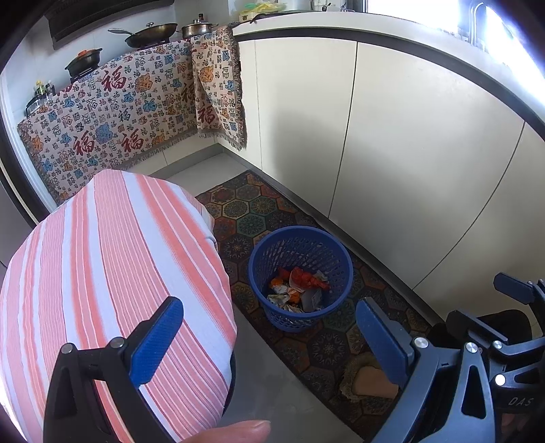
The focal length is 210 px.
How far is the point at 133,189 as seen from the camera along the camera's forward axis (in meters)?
0.34

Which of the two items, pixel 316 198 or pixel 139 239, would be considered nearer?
pixel 139 239

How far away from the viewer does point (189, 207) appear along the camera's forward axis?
309 millimetres

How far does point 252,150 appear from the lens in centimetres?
94.1

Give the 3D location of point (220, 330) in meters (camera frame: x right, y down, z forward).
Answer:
(-0.050, 0.097, 0.197)

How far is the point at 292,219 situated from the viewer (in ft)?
2.97

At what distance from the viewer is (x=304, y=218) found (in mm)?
906

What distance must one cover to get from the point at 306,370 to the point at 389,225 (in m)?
0.50

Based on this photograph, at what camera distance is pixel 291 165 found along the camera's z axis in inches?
30.74

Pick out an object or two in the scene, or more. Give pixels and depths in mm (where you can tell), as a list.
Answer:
- patterned rug (245, 208): 954 mm
- blue mesh trash basket (269, 252)
- patterned cloth (112, 112): 639 mm

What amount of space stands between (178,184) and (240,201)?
0.42m

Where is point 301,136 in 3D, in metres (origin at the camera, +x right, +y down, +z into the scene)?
(0.112, -0.334, 0.648)

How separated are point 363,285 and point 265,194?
0.61 metres

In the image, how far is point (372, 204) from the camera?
0.57m

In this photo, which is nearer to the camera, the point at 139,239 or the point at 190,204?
the point at 139,239

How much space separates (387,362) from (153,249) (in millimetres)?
284

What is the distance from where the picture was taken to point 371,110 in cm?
40.3

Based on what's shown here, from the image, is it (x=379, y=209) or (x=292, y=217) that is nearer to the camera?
(x=379, y=209)
